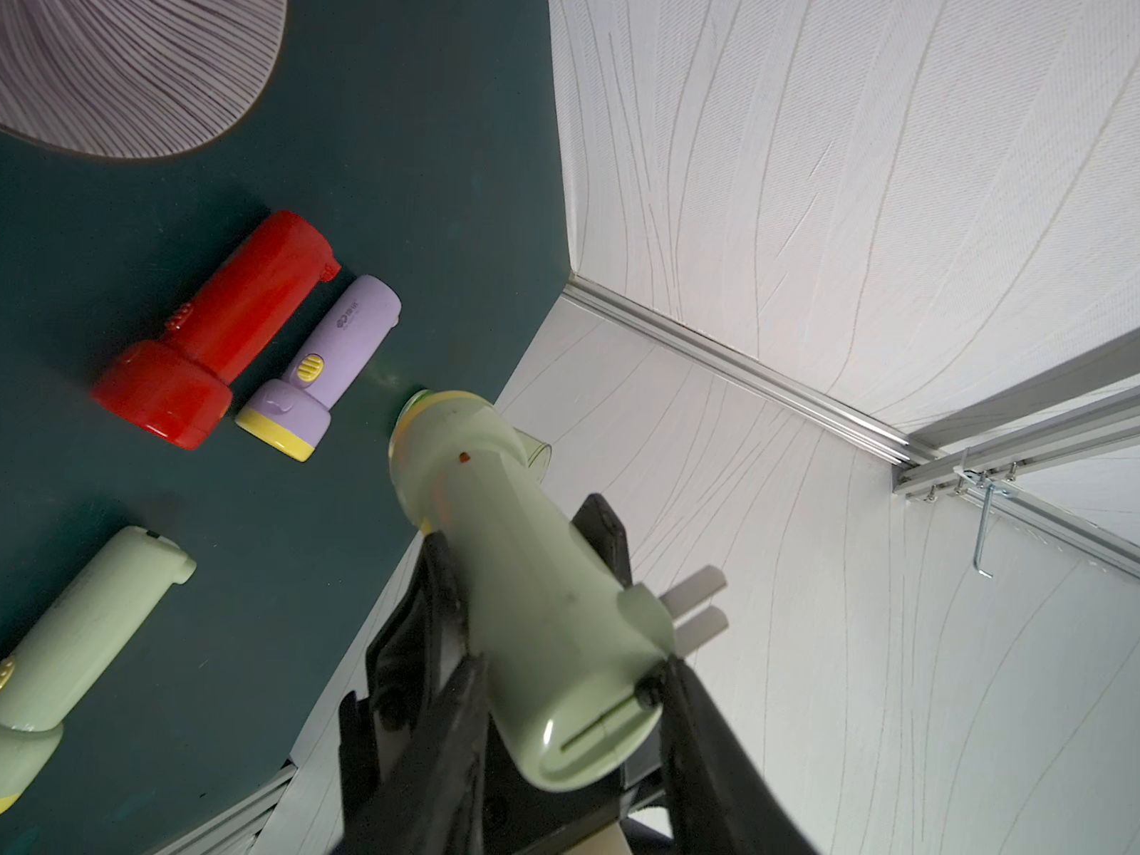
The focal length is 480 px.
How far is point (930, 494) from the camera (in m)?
0.626
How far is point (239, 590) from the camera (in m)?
0.366
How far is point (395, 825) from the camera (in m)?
0.060
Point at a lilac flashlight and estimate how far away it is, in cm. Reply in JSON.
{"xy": [283, 417], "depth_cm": 28.2}
